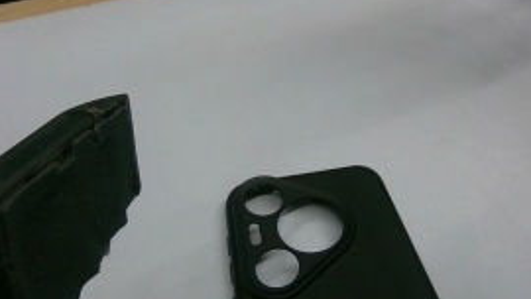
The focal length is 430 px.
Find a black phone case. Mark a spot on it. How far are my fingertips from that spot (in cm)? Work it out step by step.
Where the fingertips would meet: at (344, 106), depth ~ 11.2 cm
Black phone case: at (360, 290), depth ~ 16.5 cm
Forward = object depth - fingertip depth = 16.5 - 11.2 = 5.3 cm
Right of the fingertips ~ 1.1 cm
Down from the fingertips ~ 7.2 cm
Straight-line distance = sqrt(forward**2 + right**2 + down**2) = sqrt(5.3**2 + 1.1**2 + 7.2**2) = 9.0 cm
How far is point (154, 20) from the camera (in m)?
0.37
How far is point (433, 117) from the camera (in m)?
0.27
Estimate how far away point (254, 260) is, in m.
0.17
